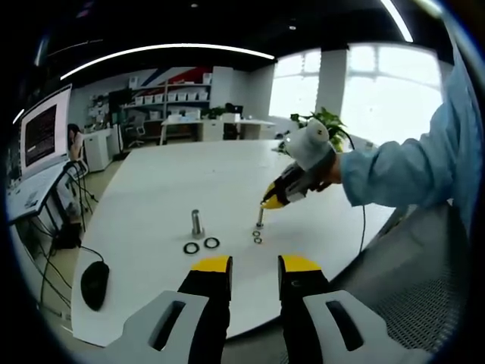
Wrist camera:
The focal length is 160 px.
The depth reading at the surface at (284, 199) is 31.0 cm.
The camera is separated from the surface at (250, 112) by 538.0 cm.
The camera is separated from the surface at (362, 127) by 199.9 cm.
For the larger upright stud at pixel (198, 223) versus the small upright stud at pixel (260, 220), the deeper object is the small upright stud.
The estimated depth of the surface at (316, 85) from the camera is 271.2 cm.
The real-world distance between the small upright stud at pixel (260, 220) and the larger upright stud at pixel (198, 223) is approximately 15.2 cm.
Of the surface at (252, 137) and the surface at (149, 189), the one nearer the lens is the surface at (149, 189).
